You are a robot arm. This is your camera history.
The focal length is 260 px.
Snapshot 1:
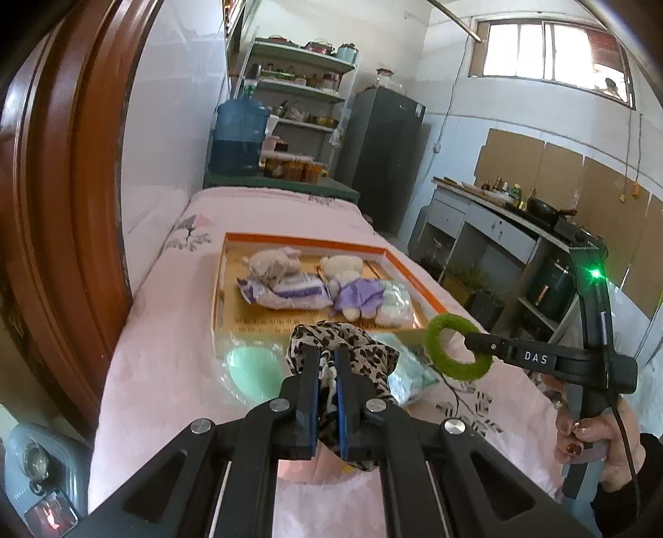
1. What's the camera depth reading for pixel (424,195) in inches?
Approximately 90.5 inches.
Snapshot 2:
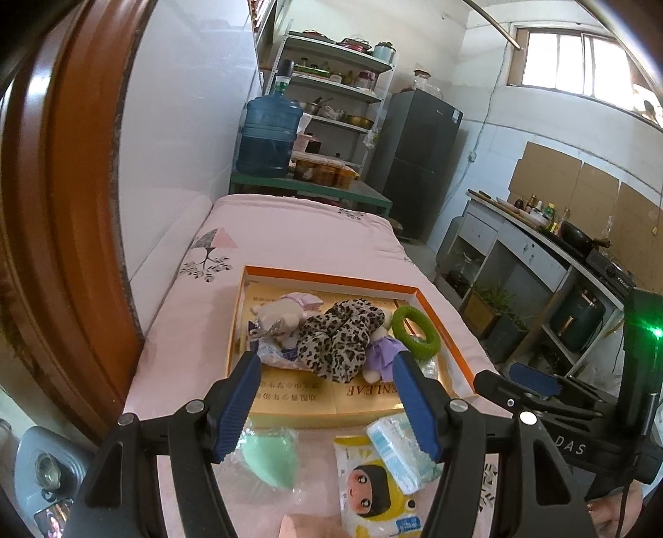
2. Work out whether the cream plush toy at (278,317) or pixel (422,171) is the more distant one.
Pixel (422,171).
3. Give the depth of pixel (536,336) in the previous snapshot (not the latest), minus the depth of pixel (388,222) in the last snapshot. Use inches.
7.6 inches.
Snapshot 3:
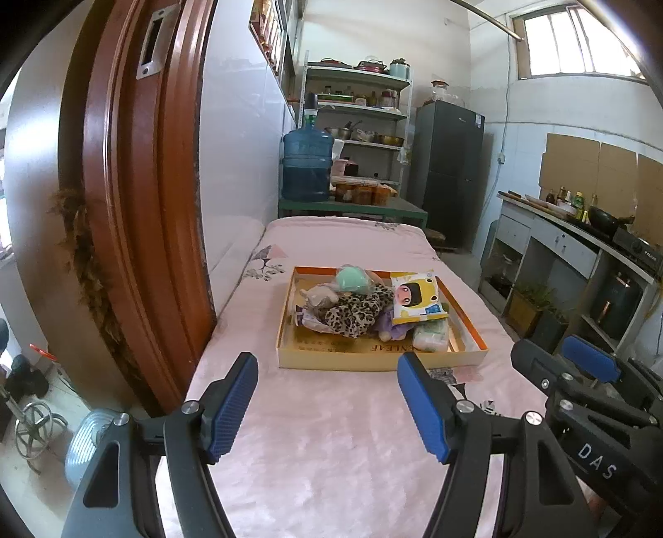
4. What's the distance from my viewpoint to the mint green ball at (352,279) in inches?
Approximately 15.1 inches.
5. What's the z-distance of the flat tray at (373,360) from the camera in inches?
Approximately 11.9 inches.
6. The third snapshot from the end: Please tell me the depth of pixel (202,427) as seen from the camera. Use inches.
Approximately 2.4 inches.
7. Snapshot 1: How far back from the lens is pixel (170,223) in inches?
Approximately 17.7 inches.
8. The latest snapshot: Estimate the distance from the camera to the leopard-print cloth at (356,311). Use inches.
Approximately 13.4 inches.
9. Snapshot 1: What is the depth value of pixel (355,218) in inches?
Approximately 30.3 inches.
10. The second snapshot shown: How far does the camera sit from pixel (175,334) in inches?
Approximately 10.3 inches.
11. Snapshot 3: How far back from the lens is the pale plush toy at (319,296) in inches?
Approximately 14.3 inches.
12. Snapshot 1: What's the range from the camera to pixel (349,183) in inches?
Approximately 86.5 inches.
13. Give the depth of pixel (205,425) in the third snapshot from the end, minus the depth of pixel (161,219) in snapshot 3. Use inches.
-6.7 inches.
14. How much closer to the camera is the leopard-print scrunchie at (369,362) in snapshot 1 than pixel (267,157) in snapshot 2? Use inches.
36.3 inches.
